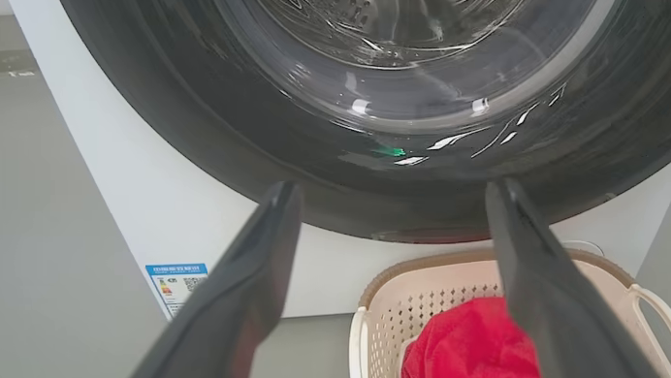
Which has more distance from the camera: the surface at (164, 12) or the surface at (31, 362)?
the surface at (31, 362)
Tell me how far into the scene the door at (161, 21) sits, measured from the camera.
367 millimetres
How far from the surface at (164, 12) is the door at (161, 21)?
8 millimetres
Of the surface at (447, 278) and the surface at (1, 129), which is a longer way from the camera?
the surface at (1, 129)
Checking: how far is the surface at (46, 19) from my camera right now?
392 millimetres
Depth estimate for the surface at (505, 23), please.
400 millimetres
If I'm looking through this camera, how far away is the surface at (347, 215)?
463 millimetres
